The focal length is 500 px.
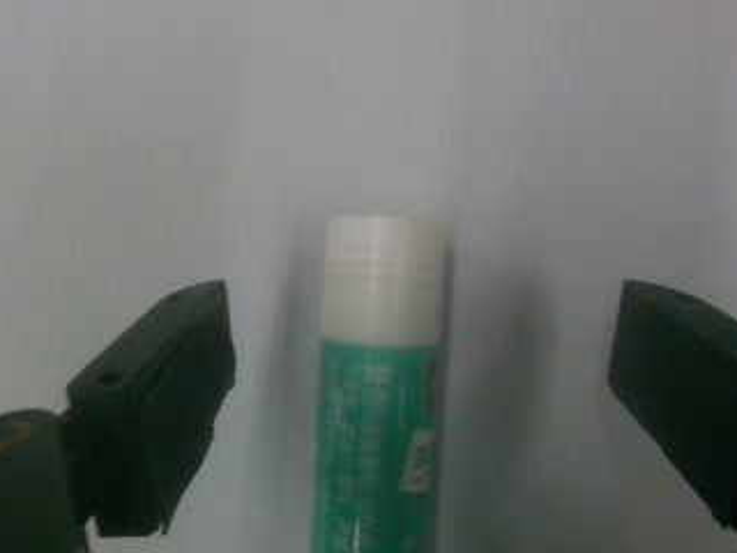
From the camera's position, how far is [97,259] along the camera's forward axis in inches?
5.27

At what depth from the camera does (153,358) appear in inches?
2.72

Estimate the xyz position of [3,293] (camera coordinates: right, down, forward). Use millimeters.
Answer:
(-100, 5, 137)

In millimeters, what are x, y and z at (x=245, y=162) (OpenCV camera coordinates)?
(-32, -30, 130)

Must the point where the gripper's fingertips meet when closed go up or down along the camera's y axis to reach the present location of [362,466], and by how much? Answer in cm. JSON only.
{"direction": "down", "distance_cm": 3.1}

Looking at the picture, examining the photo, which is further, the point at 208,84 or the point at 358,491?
the point at 208,84

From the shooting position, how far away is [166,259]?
5.19 inches

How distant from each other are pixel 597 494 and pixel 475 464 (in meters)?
0.030

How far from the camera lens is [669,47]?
119 mm

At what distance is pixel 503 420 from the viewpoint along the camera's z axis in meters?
0.123

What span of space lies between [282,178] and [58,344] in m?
0.076

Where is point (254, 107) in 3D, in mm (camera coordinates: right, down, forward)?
(-30, -44, 130)

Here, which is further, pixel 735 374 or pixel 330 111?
pixel 330 111

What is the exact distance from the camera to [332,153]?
12.7cm

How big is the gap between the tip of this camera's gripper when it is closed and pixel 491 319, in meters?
0.023

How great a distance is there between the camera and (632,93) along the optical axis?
0.120 m

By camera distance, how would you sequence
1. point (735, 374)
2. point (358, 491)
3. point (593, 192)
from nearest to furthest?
point (735, 374)
point (358, 491)
point (593, 192)

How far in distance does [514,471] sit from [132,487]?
0.091 metres

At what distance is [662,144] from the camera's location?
11.9 cm

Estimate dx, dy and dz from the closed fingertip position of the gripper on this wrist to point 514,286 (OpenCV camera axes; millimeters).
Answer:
(26, -5, 9)

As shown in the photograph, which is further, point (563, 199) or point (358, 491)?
point (563, 199)

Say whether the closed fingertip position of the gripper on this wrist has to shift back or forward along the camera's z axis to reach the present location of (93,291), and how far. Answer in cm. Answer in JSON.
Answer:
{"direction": "forward", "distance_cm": 2.1}

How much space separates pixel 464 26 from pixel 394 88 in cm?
2.3

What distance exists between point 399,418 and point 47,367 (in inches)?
3.93

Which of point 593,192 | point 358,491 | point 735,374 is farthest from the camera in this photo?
point 593,192

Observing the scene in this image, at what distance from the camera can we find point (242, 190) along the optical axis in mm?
130

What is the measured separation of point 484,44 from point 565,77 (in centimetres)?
2.1
